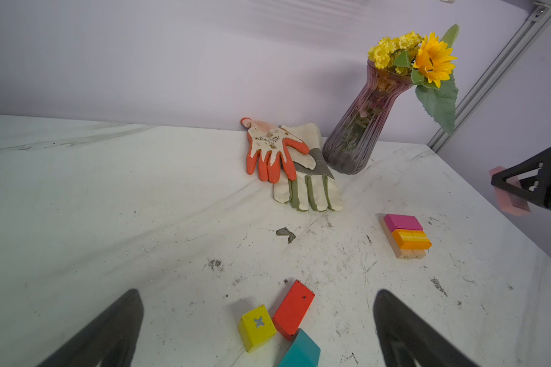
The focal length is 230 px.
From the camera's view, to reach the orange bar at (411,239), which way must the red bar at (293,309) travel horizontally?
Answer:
Right.
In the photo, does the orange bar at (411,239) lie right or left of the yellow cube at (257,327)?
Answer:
Right.
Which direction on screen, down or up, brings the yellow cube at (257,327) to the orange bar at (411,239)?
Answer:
Up.
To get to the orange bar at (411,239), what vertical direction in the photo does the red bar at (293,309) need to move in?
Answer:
Up.
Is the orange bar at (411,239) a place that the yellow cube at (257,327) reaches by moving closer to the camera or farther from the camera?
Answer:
Farther.
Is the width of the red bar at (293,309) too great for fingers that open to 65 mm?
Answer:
No.
